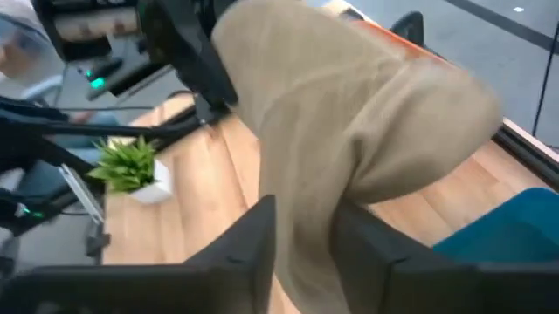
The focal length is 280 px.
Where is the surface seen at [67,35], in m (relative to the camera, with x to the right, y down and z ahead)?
(-0.133, -0.078, 0.178)

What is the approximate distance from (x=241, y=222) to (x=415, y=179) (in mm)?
58

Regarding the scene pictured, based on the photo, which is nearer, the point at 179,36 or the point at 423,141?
the point at 423,141

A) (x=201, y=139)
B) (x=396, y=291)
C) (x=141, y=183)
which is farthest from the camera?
(x=201, y=139)

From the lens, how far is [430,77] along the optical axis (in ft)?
0.310

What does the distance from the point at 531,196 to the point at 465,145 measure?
31.6cm

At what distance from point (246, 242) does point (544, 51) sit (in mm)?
1842

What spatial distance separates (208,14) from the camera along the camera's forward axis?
197 millimetres

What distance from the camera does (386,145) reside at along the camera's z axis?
9.3 cm

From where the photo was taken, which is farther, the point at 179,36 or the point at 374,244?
the point at 179,36

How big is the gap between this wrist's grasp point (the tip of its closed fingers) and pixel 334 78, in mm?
56

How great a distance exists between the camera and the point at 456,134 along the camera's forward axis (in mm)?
90

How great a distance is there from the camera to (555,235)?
31.7 centimetres

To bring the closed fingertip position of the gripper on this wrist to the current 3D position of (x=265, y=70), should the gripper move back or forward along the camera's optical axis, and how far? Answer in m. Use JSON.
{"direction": "forward", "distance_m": 0.046}

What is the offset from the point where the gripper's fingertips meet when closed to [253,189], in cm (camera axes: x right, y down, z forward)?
(-5.5, 4.0, 42.4)

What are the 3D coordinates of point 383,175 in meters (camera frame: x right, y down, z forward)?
(0.035, 0.006, 0.093)

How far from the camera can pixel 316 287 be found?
10.9cm

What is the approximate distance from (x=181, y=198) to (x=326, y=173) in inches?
21.40

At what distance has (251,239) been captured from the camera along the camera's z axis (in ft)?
0.226

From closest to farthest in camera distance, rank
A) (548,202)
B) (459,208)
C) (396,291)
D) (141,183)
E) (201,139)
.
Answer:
(396,291), (548,202), (459,208), (141,183), (201,139)

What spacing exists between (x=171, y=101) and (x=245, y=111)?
684 millimetres

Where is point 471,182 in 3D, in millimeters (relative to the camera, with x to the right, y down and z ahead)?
(273, 34, 397)

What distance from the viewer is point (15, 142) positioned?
1.804 feet

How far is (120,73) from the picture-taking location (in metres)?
0.875

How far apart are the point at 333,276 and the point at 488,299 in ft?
0.240

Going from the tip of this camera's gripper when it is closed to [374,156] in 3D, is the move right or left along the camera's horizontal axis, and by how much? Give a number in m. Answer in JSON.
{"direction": "right", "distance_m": 0.021}

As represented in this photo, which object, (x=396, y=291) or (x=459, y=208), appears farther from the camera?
(x=459, y=208)
